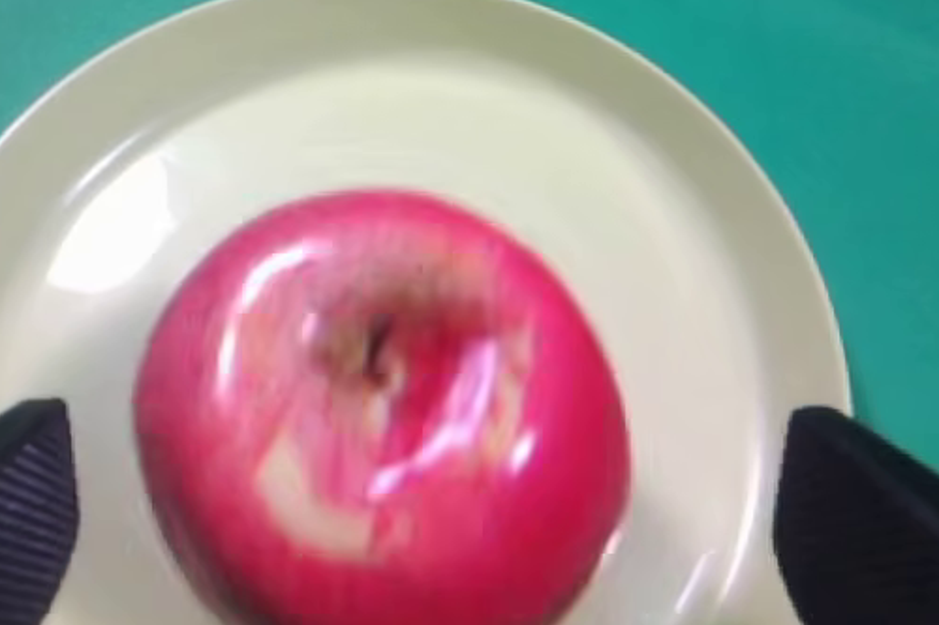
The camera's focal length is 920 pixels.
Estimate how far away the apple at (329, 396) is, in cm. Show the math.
True span ≈ 7.5 cm
Edges: (172, 297), (596, 566)
Span in pixels = √((596 − 172)² + (566 − 297)²) = 502 px
Depth = focal length × true span / span in pixels = 920 × 7.5 / 502 = 13.7 cm
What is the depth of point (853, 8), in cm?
25.9
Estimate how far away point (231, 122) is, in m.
0.228
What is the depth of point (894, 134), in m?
0.240
